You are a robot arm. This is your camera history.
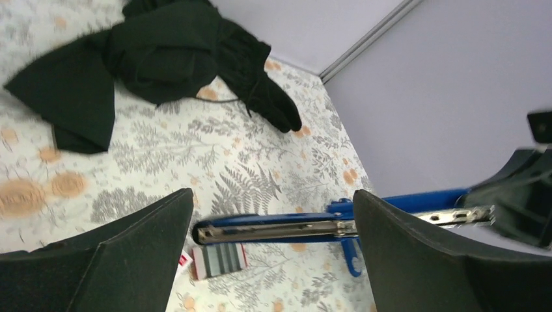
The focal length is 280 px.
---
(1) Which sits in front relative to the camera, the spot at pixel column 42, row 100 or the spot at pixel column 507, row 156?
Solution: The spot at pixel column 42, row 100
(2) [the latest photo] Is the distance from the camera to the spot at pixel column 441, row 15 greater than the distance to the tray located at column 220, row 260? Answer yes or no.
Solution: Yes
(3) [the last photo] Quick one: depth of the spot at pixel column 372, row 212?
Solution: Approximately 4.8 inches
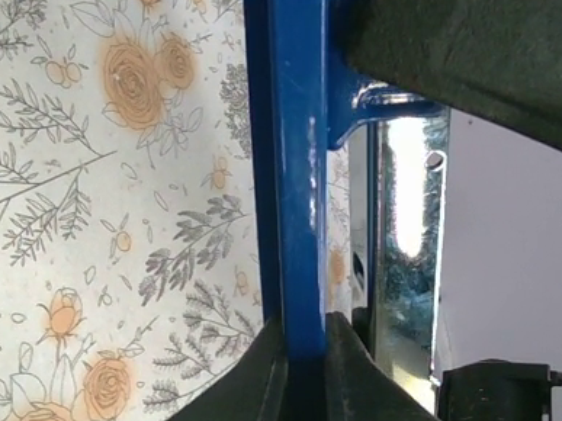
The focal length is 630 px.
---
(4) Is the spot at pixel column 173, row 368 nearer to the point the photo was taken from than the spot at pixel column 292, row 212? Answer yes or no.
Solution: No
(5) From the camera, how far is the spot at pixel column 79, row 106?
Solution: Approximately 10.8 inches
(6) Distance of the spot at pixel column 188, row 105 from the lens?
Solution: Approximately 13.6 inches
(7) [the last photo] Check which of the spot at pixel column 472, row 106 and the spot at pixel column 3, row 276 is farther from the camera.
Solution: The spot at pixel column 3, row 276
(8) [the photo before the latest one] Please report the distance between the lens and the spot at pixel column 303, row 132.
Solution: Approximately 26.3 inches
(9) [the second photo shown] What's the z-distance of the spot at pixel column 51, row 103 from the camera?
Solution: Approximately 10.3 inches
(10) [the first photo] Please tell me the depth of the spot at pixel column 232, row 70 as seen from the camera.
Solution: Approximately 22.1 inches
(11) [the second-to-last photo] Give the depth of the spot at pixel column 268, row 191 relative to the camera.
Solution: Approximately 19.2 inches
